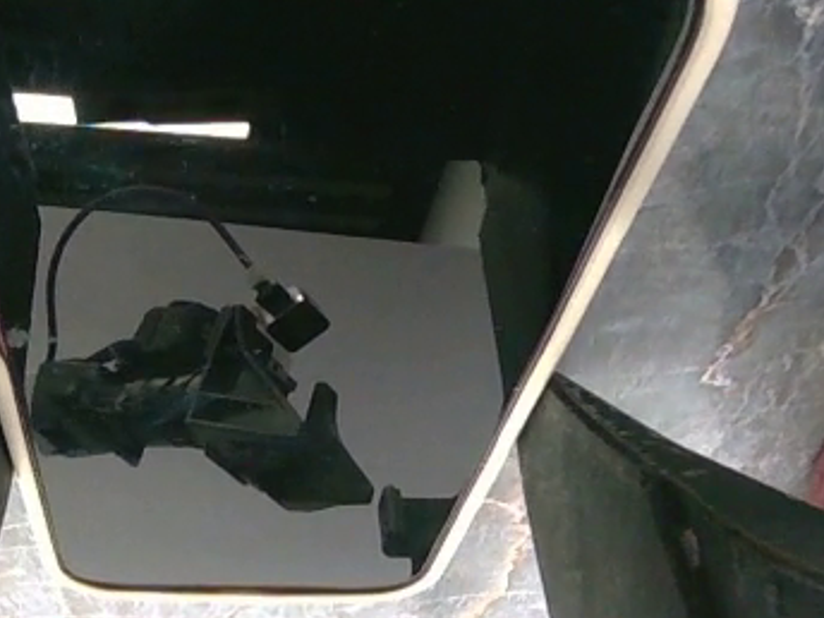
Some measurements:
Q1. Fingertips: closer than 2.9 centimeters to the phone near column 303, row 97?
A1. No

